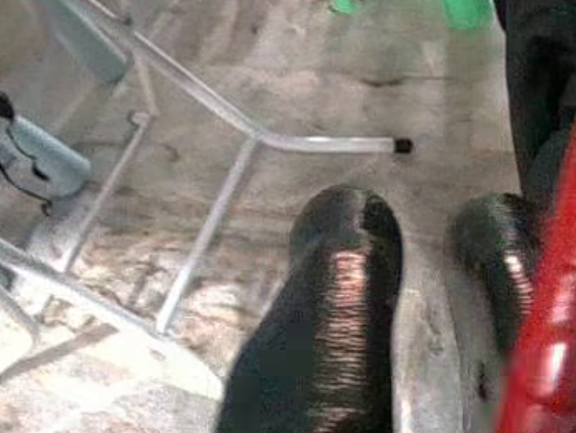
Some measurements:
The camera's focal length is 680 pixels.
| pixel (x=144, y=373) range from camera | 107.1 centimeters |
| pixel (x=148, y=265) distance to camera | 116.4 centimeters |
| viewer distance to pixel (x=347, y=169) | 112.5 centimeters |
| camera depth of pixel (x=293, y=155) | 118.7 centimeters |
| pixel (x=65, y=172) distance to camera | 129.1 centimeters |
| depth at pixel (x=413, y=192) | 104.7 centimeters |
